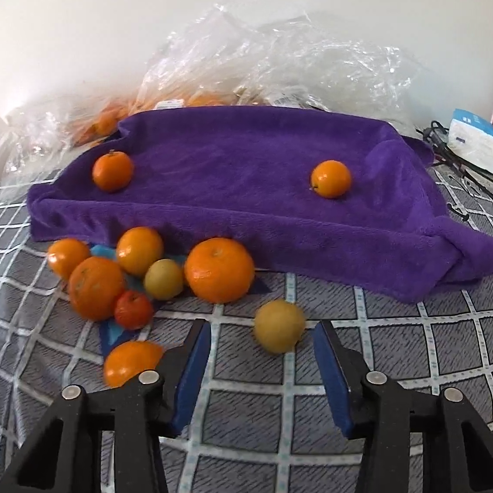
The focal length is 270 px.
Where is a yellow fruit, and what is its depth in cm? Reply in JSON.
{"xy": [279, 326], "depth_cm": 12.8}
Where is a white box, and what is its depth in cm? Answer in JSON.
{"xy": [476, 139], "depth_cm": 26.9}
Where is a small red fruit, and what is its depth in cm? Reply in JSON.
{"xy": [133, 310], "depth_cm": 13.6}
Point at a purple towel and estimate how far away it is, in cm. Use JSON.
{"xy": [257, 187], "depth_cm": 22.5}
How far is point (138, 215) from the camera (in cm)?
16.5
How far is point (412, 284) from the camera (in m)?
0.146
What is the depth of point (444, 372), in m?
0.119
